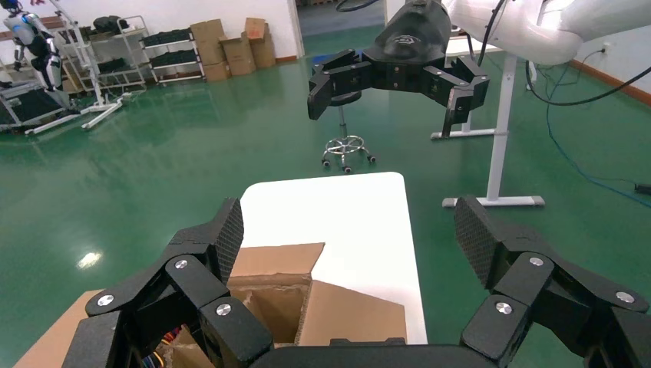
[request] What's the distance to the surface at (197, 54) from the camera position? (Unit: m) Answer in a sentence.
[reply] The distance from the camera to the surface at (197, 54) is 5.13 m.
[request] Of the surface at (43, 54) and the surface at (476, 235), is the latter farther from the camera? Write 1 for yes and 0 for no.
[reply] 0
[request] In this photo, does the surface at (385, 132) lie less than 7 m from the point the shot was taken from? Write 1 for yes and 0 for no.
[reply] 1
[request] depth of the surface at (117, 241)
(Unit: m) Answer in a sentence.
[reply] The scene depth at the surface at (117, 241) is 2.27 m.
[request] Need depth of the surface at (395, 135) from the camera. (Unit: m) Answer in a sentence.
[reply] In camera coordinates, the surface at (395, 135) has a depth of 2.78 m.
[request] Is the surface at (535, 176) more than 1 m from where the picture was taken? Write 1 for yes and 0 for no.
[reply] 1
